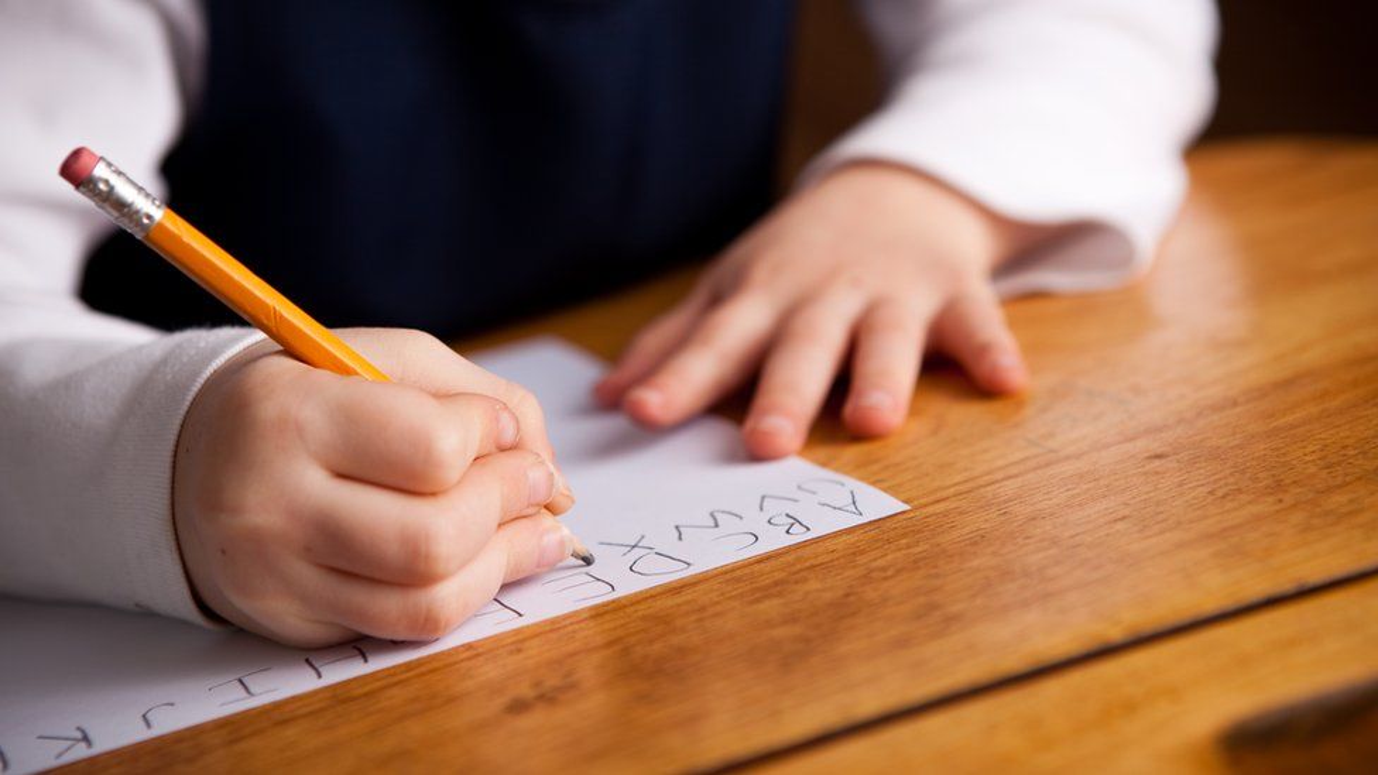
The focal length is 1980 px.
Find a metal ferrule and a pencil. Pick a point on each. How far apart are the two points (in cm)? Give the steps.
Metal ferrule: at (122, 199), depth ≈ 34.6 cm
Pencil: at (223, 274), depth ≈ 36.4 cm
Difference across the image ≈ 1.8 cm
Depth difference = 36.4 - 34.6 = 1.8 cm
Distance = √(difference across the image² + depth difference²) = √(1.8² + 1.8²) = 2.5 cm
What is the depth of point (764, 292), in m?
0.510
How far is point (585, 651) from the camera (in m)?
0.352
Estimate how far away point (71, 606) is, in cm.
41.2
